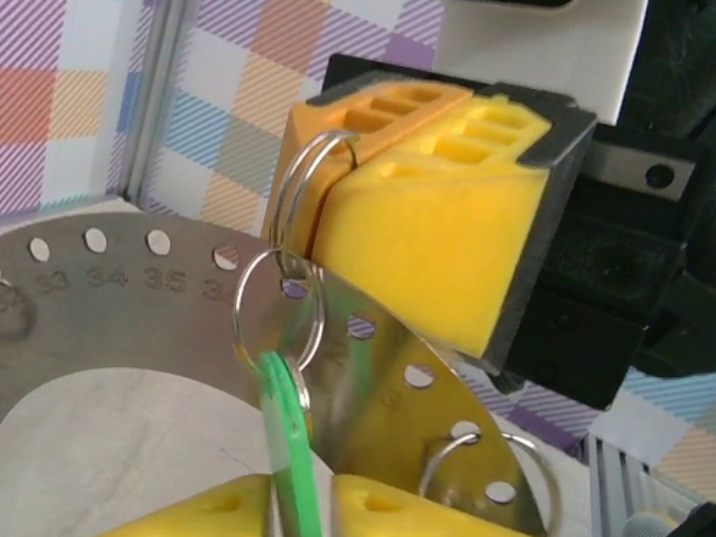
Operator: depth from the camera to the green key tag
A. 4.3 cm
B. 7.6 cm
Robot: B. 7.6 cm
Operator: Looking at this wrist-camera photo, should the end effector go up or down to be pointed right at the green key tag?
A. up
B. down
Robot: A. up
